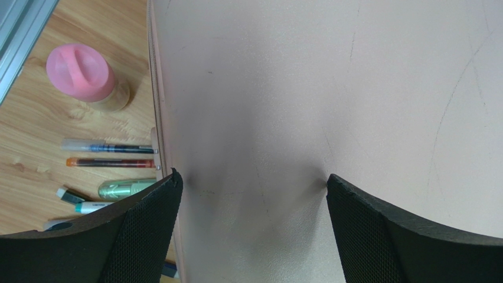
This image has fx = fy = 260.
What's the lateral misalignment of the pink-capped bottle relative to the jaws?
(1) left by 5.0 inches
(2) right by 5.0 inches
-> (1)
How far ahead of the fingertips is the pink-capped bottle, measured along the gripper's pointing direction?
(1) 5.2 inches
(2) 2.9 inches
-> (2)
